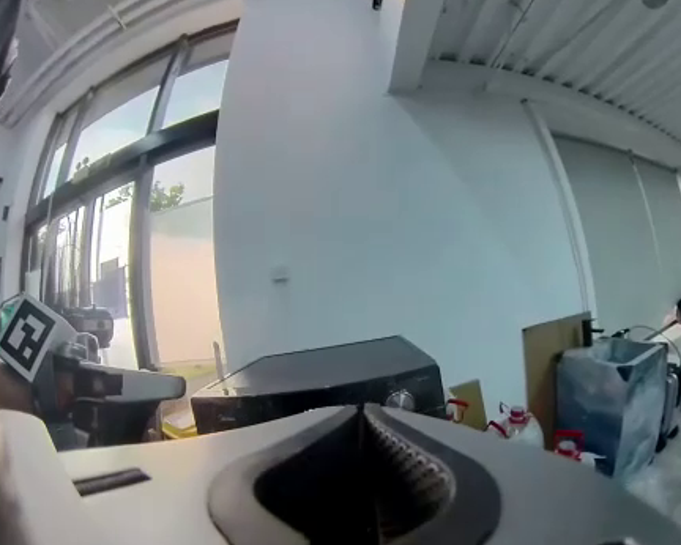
- Q: distance between the surface at <350, 90> and the surface at <391, 170>, in m? Reply in plain English.
- Looks like 0.73 meters.
- Point to a dial. Not visible? Then just say None.
- <405, 400>
- For the log: distance between the surface at <369, 152> and the surface at <205, 344>, in m? Reply in plain English.
- They're about 1.75 meters apart.
